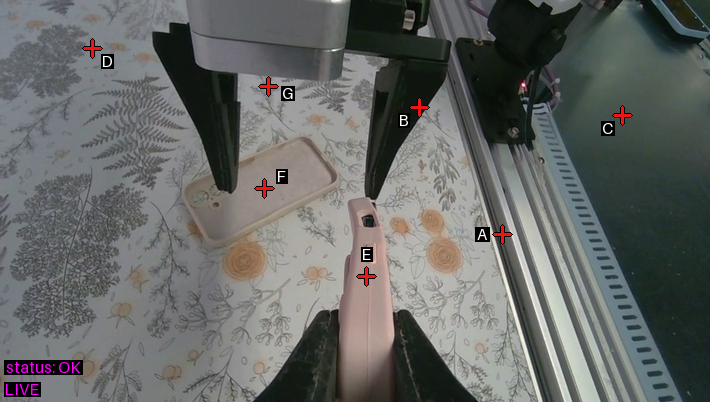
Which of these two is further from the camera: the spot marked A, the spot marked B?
The farther one is the spot marked A.
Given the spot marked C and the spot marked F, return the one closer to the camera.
the spot marked F
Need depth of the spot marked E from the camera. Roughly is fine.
93 mm, roughly.
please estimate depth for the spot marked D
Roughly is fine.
It's 432 mm away.
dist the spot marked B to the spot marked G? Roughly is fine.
Looks like 331 mm.
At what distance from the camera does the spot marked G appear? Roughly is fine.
The camera is 455 mm from the spot marked G.
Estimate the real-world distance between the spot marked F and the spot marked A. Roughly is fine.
roughly 270 mm
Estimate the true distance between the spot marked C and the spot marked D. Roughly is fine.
The distance is about 742 mm.
